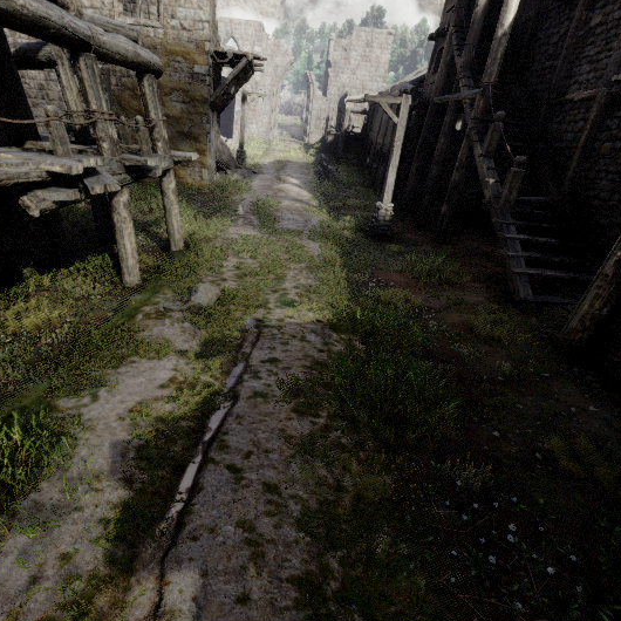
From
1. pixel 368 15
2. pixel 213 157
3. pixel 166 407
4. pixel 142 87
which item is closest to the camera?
pixel 166 407

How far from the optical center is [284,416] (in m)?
4.83

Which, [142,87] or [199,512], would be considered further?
[142,87]

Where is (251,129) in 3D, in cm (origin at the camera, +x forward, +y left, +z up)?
(3933, 646, 1958)

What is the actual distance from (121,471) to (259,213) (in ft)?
40.2

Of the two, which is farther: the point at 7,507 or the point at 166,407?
the point at 166,407

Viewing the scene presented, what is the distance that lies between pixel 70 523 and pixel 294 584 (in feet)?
6.56

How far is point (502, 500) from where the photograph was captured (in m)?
4.32

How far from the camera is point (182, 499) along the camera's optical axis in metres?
3.59

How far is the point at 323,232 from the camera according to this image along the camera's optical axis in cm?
1335

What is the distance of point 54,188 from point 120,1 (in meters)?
15.6

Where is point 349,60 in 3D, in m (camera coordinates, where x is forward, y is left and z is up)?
(37.59, -3.92, 25.58)

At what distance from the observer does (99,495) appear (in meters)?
3.51

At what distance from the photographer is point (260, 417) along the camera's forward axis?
188 inches

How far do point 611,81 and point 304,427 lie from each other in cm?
1186

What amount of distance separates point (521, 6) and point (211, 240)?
15.0m

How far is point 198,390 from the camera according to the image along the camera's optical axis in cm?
510

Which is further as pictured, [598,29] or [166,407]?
[598,29]

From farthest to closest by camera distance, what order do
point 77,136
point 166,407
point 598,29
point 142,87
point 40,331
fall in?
1. point 598,29
2. point 77,136
3. point 142,87
4. point 40,331
5. point 166,407

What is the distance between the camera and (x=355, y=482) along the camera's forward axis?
4100mm

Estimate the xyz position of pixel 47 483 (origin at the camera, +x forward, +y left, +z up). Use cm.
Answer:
(351, 253, -165)

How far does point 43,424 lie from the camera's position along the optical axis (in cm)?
408

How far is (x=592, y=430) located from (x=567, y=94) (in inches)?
424
